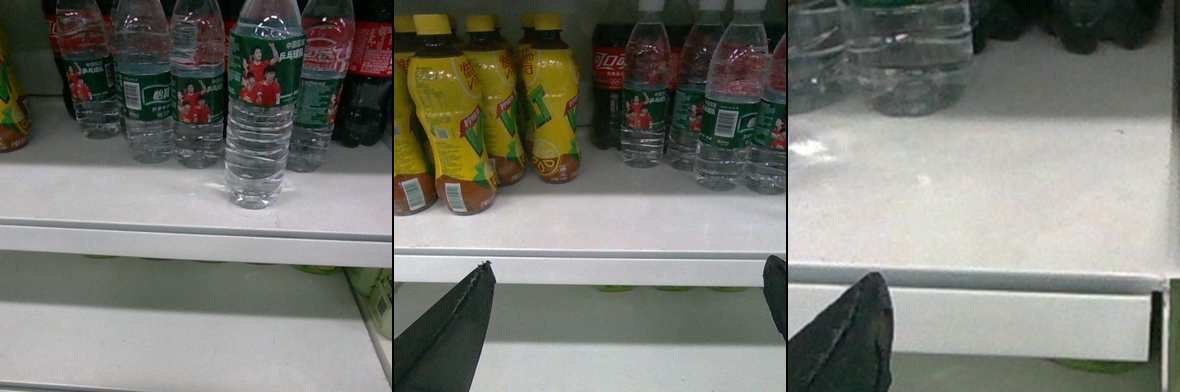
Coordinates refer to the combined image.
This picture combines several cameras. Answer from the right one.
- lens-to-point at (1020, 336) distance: 33.6 cm.
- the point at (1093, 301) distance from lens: 32.4 cm.
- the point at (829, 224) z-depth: 36.7 cm.
